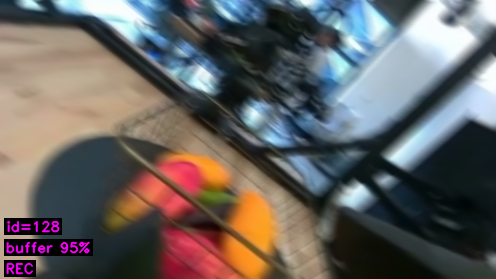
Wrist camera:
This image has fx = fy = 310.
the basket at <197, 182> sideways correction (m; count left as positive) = 0.04
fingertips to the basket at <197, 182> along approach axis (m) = 0.23
